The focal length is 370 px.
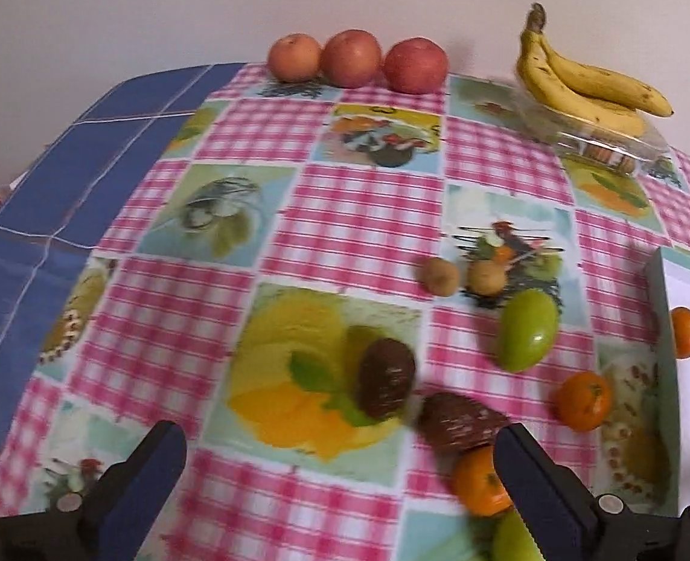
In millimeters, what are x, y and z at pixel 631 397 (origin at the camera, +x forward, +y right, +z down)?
(194, 203, 76)

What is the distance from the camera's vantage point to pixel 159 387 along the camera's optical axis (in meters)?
0.211

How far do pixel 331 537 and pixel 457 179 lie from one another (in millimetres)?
286

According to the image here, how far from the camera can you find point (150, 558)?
5.80 inches

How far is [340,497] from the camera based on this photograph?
0.174m

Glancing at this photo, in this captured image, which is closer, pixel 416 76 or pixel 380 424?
pixel 380 424

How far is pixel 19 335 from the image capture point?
236 mm

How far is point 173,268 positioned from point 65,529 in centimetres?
23.9

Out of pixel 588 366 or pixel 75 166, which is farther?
pixel 75 166

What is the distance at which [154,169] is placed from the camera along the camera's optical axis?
34.4cm

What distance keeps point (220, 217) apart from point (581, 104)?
363 mm

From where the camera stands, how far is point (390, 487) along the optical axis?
0.177m

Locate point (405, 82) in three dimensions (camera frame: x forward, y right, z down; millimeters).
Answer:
(389, 71, -234)

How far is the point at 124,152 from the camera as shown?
0.375m

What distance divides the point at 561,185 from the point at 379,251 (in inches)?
7.75

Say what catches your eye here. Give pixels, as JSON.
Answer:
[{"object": "tray", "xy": [663, 372]}]

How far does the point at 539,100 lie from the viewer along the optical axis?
1.006 feet

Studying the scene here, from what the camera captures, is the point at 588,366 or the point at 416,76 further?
the point at 416,76
